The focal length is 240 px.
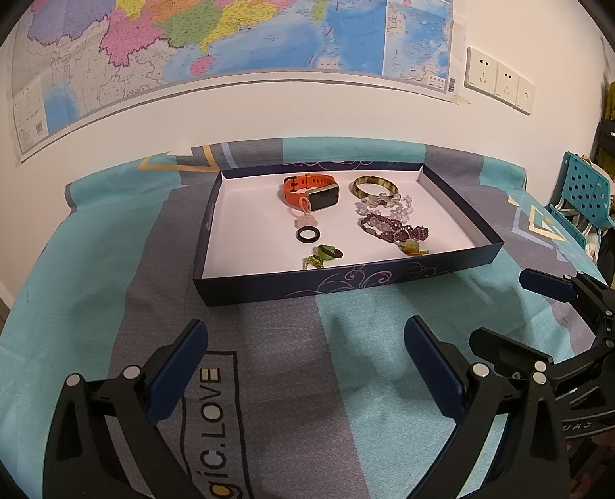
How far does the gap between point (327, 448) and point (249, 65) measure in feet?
1.380

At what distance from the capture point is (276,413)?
0.120m

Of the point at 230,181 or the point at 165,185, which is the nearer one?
the point at 230,181

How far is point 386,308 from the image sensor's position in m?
0.180

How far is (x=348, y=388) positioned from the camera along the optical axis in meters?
0.133

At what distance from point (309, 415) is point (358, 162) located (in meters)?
0.298

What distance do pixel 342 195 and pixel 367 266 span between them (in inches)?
5.73

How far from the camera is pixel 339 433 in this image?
11.1 cm

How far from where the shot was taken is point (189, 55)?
236 millimetres

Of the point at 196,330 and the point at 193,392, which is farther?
the point at 193,392

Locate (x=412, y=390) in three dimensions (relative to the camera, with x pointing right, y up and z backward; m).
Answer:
(0.069, -0.092, -0.129)

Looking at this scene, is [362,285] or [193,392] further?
[362,285]

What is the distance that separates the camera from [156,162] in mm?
313

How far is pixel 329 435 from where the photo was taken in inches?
4.34

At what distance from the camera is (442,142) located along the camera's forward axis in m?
0.385

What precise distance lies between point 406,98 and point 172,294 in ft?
1.410

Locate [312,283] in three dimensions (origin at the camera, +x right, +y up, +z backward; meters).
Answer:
(0.003, -0.024, -0.175)

